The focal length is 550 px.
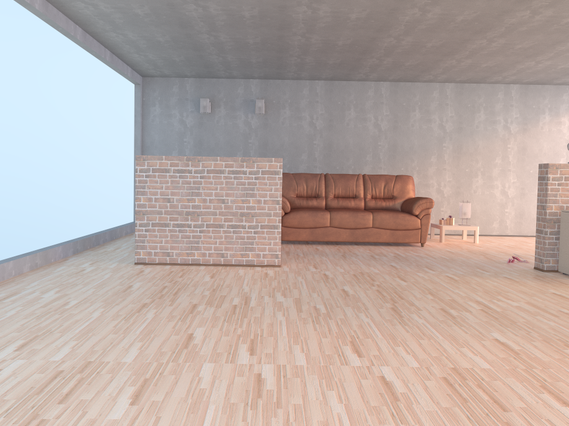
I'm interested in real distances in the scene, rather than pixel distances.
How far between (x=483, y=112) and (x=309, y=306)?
6476 millimetres

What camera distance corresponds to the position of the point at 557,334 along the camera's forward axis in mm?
3136

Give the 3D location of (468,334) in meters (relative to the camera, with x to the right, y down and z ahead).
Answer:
(1.03, 0.68, 3.10)

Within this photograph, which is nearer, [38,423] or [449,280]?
[38,423]

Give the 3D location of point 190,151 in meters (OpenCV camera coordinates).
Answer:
(-1.52, -1.00, 8.88)

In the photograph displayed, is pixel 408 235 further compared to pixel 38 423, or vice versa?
pixel 408 235

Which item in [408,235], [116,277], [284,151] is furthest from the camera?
[284,151]

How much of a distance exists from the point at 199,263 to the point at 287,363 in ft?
9.60

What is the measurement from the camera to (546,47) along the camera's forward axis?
256 inches

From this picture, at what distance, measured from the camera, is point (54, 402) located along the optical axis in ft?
6.66

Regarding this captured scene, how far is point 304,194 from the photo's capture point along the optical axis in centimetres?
793

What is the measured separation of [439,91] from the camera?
29.3 feet

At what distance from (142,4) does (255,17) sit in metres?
1.10

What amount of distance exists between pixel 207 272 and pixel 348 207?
3343 mm

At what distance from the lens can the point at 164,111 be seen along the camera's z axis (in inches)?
348

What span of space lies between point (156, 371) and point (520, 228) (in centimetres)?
803

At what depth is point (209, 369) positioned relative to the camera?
7.96 ft

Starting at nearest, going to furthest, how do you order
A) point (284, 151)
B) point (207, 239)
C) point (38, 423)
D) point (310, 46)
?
1. point (38, 423)
2. point (207, 239)
3. point (310, 46)
4. point (284, 151)

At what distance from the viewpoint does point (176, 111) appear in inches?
348

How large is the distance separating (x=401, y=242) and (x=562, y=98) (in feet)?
13.4

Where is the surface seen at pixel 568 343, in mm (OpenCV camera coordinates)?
(1511, 695, 2968)

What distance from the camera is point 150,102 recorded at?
882 centimetres
